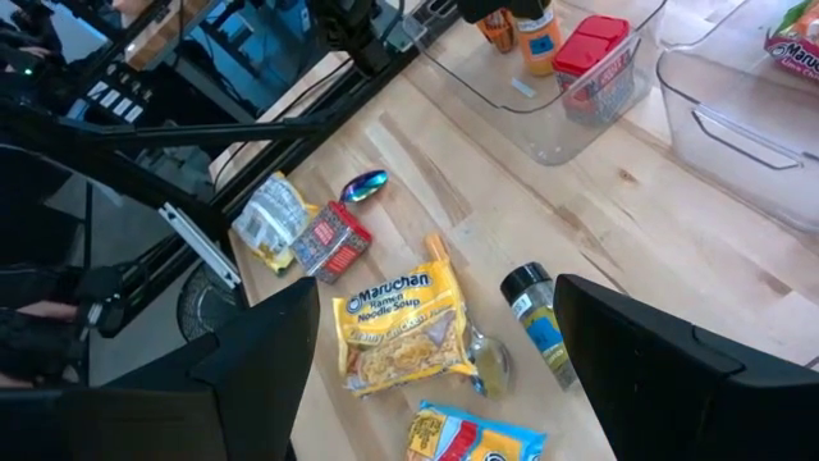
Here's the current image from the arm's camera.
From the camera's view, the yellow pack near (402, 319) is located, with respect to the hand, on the left.
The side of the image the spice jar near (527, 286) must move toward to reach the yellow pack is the left.
